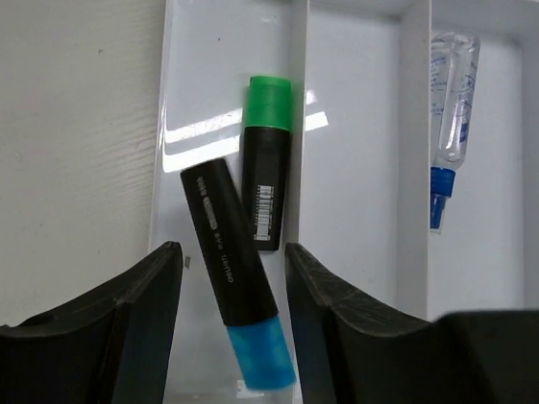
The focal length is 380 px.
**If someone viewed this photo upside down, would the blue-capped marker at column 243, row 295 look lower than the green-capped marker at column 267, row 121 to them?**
no

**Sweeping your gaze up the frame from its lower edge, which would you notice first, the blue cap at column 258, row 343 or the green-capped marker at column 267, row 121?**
the blue cap

